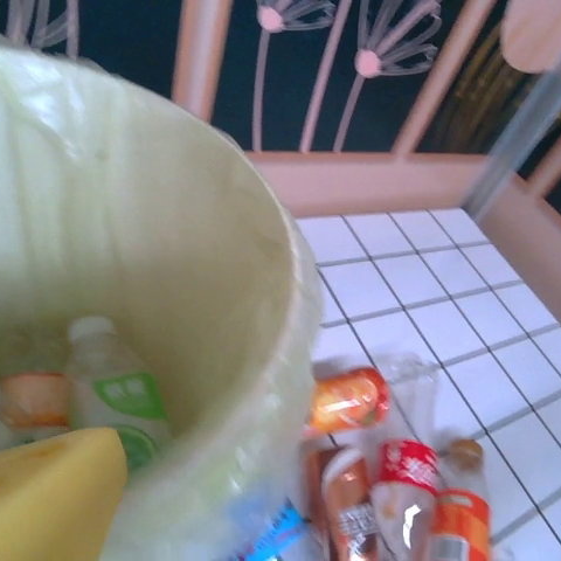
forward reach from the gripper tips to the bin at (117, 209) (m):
0.236
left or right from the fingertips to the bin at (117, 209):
left
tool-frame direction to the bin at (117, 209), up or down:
down
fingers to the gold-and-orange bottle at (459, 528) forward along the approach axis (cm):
20.7
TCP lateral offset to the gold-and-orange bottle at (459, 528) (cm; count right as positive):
10.2
